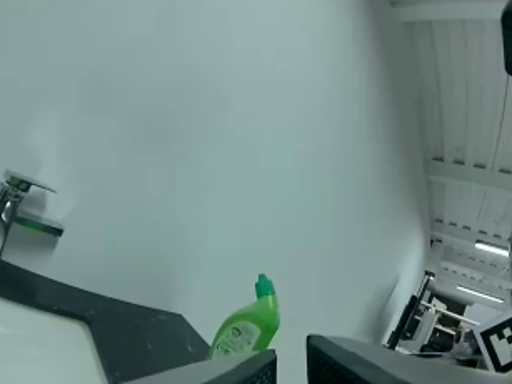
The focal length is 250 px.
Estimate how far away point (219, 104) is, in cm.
62.0
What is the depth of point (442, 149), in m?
2.33
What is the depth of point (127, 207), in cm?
51.3
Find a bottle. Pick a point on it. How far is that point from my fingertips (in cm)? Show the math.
Where the fingertips would meet: at (309, 334), depth ≈ 11.0 cm
Bottle: at (247, 326), depth ≈ 37.7 cm
Forward = object depth − fingertip depth = 37.7 − 11.0 = 26.7 cm
Right of the fingertips ≈ -7.8 cm
Down from the fingertips ≈ 11.8 cm
Total distance = √(forward² + right² + down²) = √(26.7² + (-7.8)² + 11.8²) = 30.2 cm
